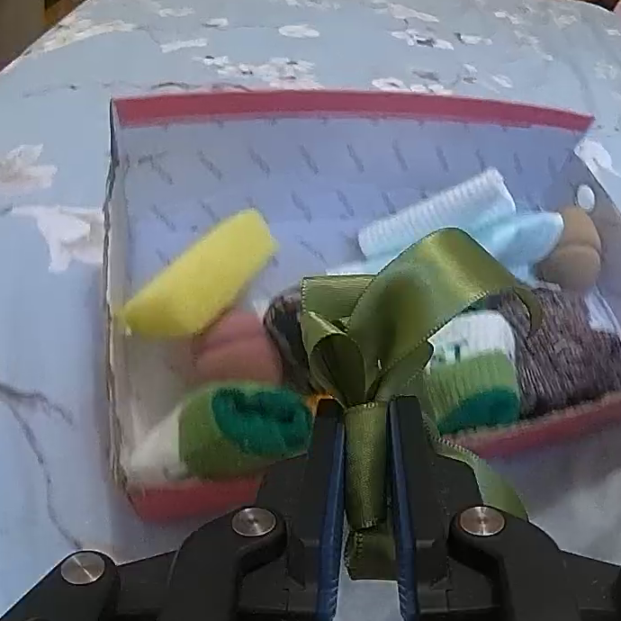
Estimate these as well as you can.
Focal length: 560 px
Is the right half of the image free of the yellow sponge?

yes

After rotating the image 180 degrees, would the yellow sponge be shown lower than the green knit roll?

yes

